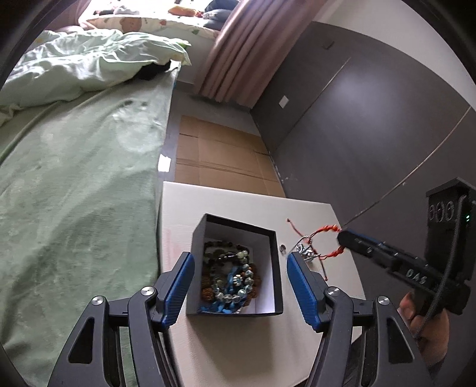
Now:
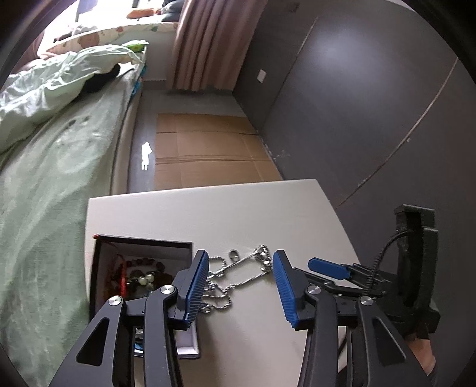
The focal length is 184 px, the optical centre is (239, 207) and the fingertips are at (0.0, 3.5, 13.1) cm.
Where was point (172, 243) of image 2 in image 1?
[258, 228]
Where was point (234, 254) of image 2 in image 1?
[282, 248]
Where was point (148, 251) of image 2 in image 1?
[230, 235]
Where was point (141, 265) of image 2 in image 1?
[222, 246]
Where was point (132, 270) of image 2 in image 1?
[215, 250]
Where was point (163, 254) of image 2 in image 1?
[242, 240]
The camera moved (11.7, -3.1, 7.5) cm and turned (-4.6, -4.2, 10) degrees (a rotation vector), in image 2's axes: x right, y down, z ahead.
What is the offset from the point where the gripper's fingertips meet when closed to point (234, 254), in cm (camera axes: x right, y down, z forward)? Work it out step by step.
Same point in image 1: (282, 248)
Lens distortion: small
Corrected for the turn = (282, 248) rotated by (4.6, 4.2, -10) degrees = (301, 224)
Shift in x = 301 - 234 = 67 px
Pixels from centre = 301 - 239 = 62 px
Depth = (focal length * move right - pixels from centre * move ahead) / shift = (184 * 11.7 - 62 * 7.5) / 67 = (2152.8 - 465) / 67 = 1687.8 / 67 = 25.2 cm
Right of the camera: about -0.7 cm
Down from the camera: about 6.6 cm
Offset = (right, down, depth) - fingertips = (-0.7, 6.6, 25.2) - (0.0, 3.5, 13.1) = (-0.7, 3.1, 12.1) cm
If I closed now, would that point be between the fingertips? no
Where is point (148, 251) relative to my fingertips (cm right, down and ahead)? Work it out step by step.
Same point in image 1: (230, 235)
Lens distortion: too large to triangulate
Depth by eye: about 18.0 cm
Right of the camera: about -10.0 cm
Down from the camera: about 4.9 cm
Offset = (right, down, depth) - fingertips = (-10.0, 4.9, 18.0) - (0.0, 3.5, 13.1) = (-10.0, 1.4, 4.9) cm
If I closed now, would that point be between the fingertips? no
